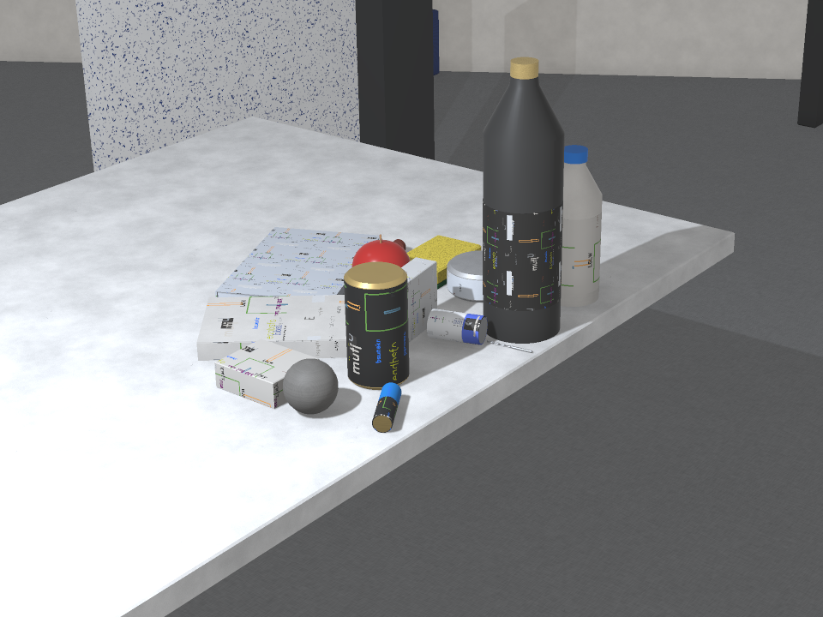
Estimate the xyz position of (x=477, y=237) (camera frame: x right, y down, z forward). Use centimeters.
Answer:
(8.7, -9.2, 201.9)

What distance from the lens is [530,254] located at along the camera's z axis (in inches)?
66.26

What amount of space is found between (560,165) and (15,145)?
3.092 meters

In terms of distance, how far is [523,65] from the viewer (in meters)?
1.625

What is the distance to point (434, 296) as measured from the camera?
176.7 centimetres

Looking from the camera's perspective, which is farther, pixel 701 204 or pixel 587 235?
pixel 701 204

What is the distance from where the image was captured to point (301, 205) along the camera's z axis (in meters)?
2.141

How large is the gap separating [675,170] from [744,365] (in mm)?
1165

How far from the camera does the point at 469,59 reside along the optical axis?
504.8 centimetres

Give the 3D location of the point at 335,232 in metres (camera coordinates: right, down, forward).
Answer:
(-0.098, -0.098, 2.010)

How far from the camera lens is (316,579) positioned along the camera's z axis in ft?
7.983

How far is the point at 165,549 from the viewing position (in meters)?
1.362

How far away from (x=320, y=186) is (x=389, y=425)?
2.416 ft

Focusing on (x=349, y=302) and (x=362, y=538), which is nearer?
(x=349, y=302)

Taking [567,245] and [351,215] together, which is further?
[351,215]

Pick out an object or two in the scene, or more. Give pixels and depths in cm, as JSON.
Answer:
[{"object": "bottle", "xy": [523, 212], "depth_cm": 166.2}, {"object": "book", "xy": [274, 324], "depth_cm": 173.4}]

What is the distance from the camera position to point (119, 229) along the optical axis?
2.071 m

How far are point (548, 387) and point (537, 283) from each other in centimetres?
133.3
